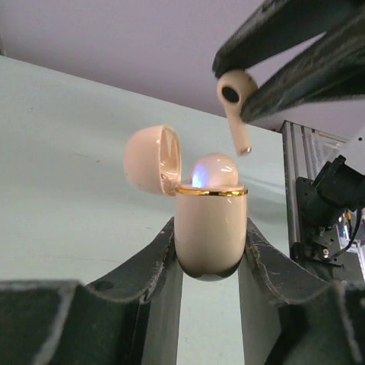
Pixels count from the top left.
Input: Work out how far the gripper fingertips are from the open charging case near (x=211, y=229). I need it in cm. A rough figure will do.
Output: 6 centimetres.
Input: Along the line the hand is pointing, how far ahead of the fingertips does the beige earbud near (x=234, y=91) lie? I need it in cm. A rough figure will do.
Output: 2 centimetres.
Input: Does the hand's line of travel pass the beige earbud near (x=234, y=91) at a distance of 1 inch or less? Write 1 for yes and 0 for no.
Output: 0
